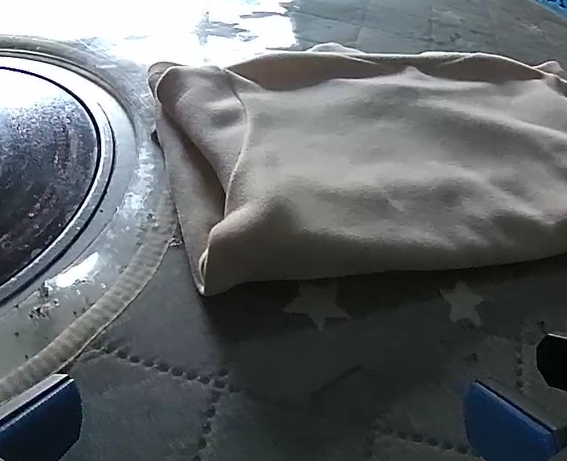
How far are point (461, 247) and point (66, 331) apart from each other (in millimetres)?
154

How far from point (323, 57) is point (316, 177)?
109mm

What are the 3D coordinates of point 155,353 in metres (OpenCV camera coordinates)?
(-0.043, 0.042, 0.195)

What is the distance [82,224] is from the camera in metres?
0.241

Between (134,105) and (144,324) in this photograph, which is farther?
(134,105)

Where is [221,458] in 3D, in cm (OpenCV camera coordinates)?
(-1.9, 6.9, 17.0)

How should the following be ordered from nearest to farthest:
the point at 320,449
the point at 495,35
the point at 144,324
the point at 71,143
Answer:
the point at 320,449 → the point at 144,324 → the point at 71,143 → the point at 495,35

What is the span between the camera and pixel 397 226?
0.749 ft

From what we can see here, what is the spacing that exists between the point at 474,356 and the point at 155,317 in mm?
117

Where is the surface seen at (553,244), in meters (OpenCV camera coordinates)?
(0.121, 0.006, 0.247)

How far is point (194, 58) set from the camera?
0.364 meters

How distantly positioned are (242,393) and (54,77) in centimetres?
24.2

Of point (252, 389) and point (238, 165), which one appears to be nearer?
point (252, 389)

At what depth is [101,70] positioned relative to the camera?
1.122 ft

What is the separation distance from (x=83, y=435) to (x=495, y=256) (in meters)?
0.173

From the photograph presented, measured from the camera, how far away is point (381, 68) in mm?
324

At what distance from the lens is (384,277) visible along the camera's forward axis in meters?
0.235

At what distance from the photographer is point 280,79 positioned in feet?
0.993

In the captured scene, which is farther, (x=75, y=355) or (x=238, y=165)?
(x=238, y=165)

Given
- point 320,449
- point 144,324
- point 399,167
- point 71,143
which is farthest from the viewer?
point 71,143

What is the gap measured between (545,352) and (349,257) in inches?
3.09

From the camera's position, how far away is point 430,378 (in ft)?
0.655

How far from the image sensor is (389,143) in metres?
0.271
